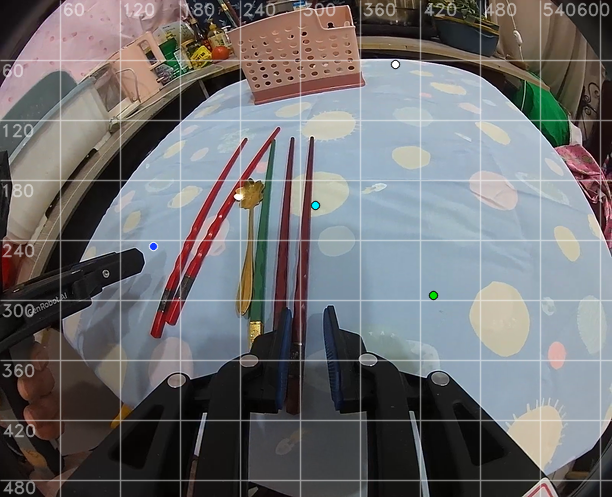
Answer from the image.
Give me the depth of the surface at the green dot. 12.3 centimetres
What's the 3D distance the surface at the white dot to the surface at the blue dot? 55.4 centimetres
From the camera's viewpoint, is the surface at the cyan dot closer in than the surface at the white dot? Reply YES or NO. YES
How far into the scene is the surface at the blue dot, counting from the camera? 20.1 centimetres
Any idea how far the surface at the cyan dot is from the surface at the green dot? 10.5 centimetres
